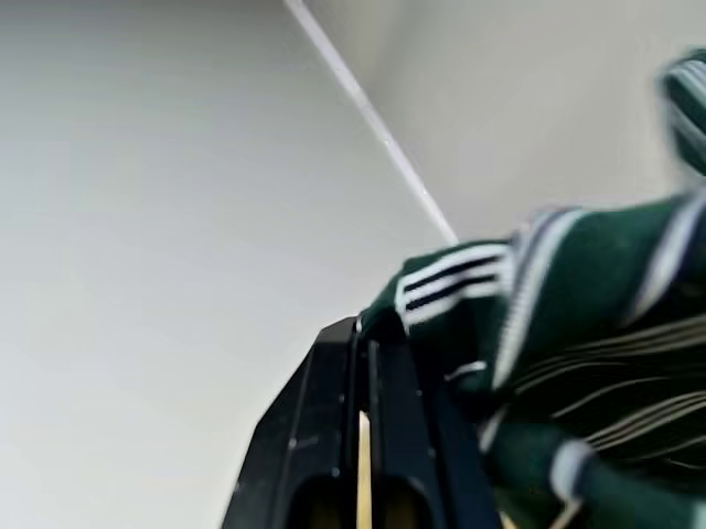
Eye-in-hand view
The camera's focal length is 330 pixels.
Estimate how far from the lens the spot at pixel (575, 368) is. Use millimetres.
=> 75 millimetres
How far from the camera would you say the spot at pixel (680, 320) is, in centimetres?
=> 7 centimetres
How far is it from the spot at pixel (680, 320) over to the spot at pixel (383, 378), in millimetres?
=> 60 millimetres
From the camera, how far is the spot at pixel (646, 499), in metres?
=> 0.07 metres
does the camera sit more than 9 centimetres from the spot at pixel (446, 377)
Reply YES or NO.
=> NO
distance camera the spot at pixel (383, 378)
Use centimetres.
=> 6 centimetres
